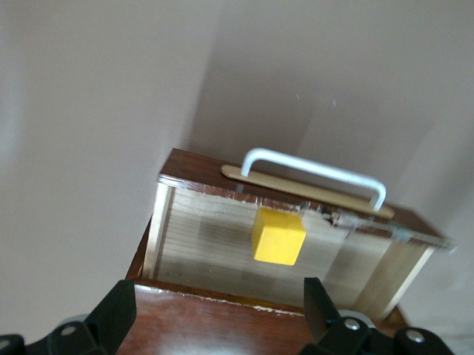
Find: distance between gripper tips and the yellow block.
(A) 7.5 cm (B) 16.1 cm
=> (B)
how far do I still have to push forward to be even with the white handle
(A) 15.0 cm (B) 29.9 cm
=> (A)
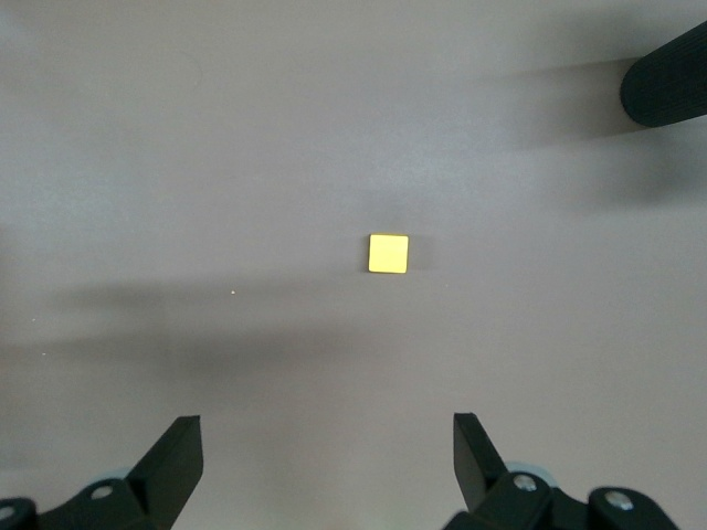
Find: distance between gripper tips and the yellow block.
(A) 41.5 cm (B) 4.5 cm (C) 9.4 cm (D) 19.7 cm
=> (A)
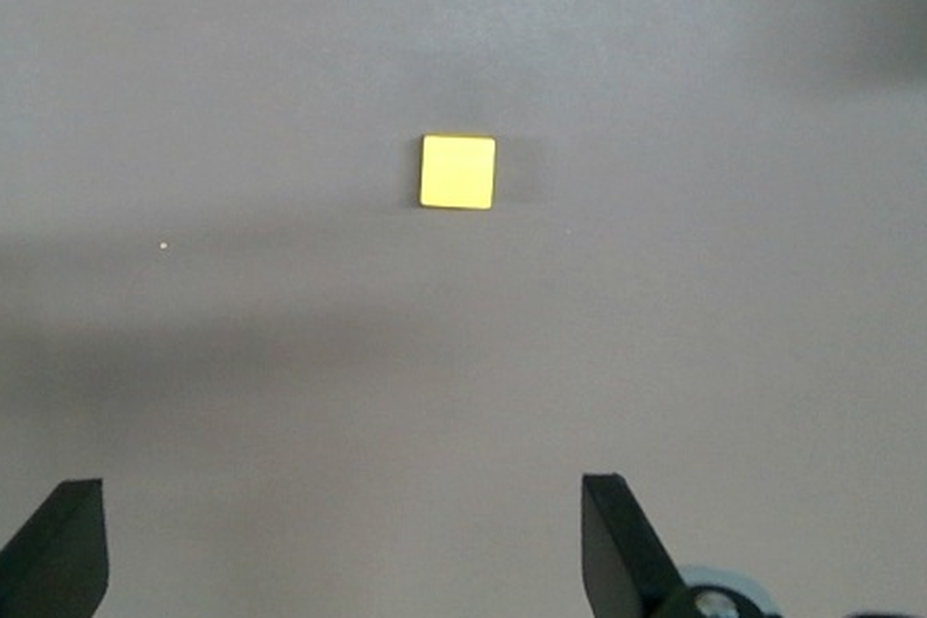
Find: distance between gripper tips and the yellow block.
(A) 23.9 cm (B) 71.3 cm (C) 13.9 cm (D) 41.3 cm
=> (D)
